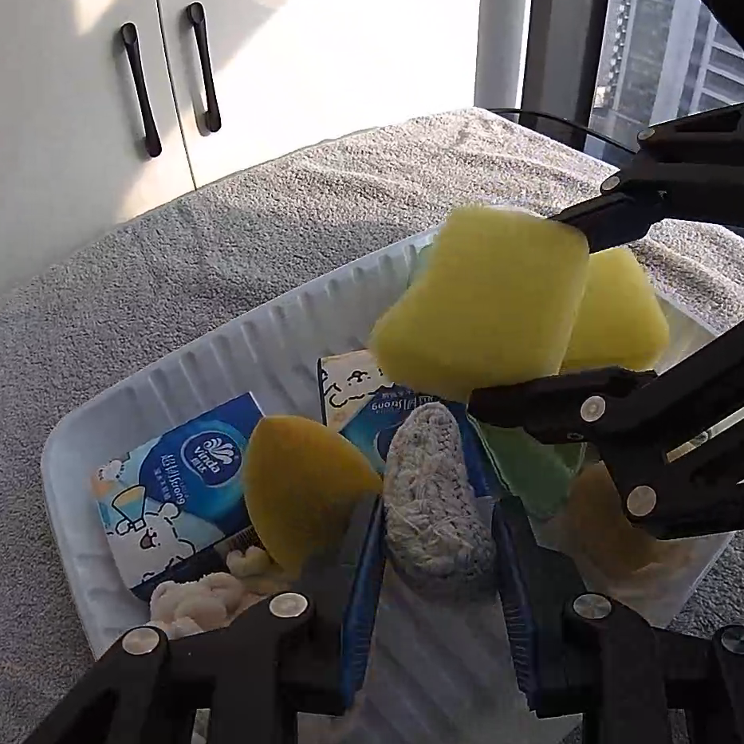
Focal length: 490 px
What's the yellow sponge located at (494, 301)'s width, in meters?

0.052

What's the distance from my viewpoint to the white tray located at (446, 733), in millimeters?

127

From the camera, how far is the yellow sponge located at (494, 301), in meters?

0.146

